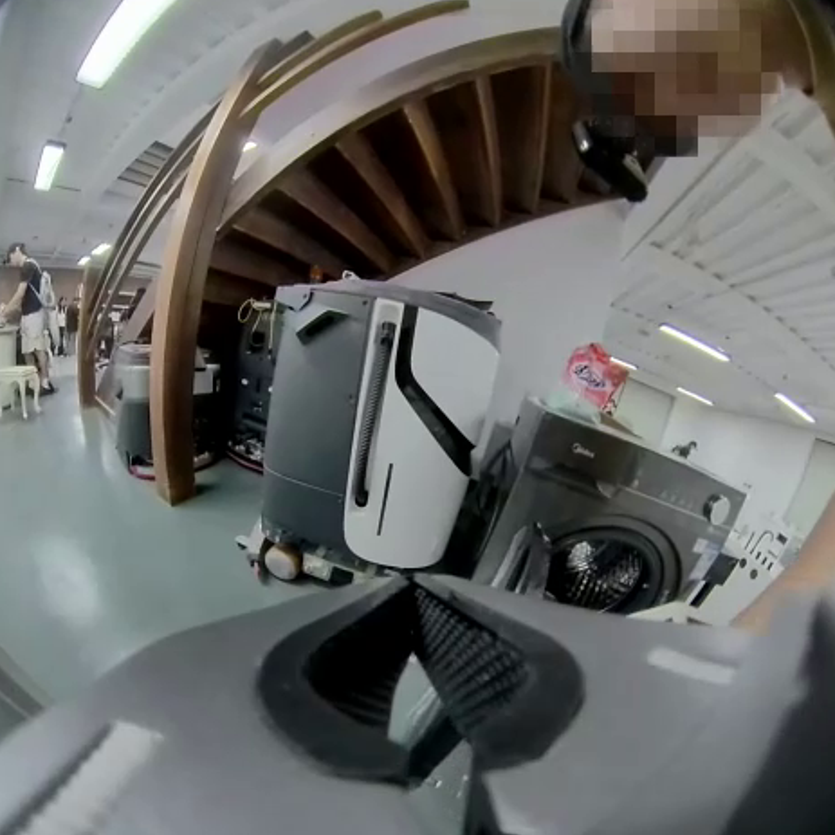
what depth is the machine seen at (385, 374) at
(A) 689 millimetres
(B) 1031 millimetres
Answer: (A) 689 millimetres
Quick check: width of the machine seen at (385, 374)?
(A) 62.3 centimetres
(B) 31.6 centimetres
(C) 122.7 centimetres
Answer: (A) 62.3 centimetres
